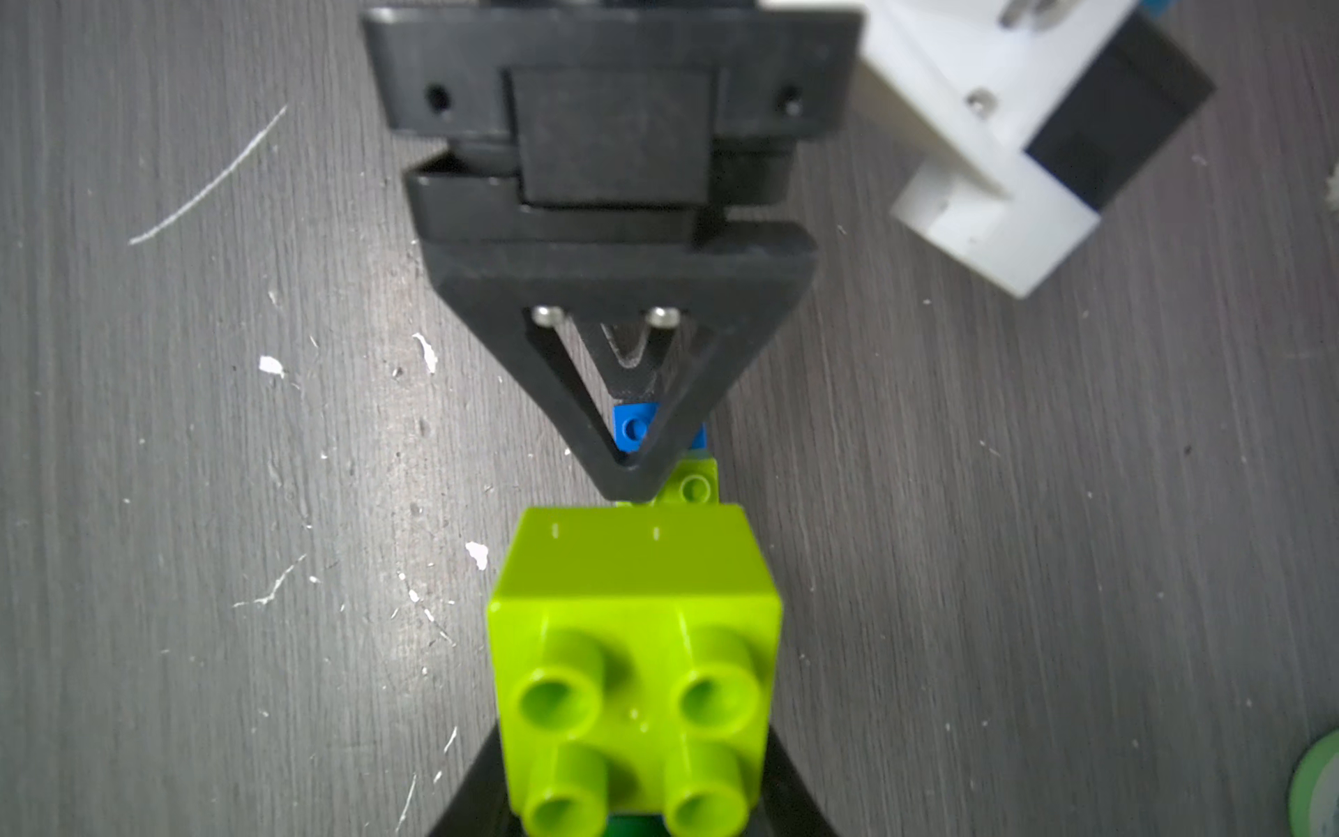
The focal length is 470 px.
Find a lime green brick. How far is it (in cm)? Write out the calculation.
Pixel: (634, 608)
Edge pixels: (494, 670), (774, 670)
Size in the image = 774 - 494 = 280 px
True size: about 3.5 cm
Distance from the camera = focal length * true size / size in the image = 470 * 3.5 / 280 = 5.9 cm
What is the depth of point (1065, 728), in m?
0.175
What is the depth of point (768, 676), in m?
0.060
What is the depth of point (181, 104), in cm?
18.9
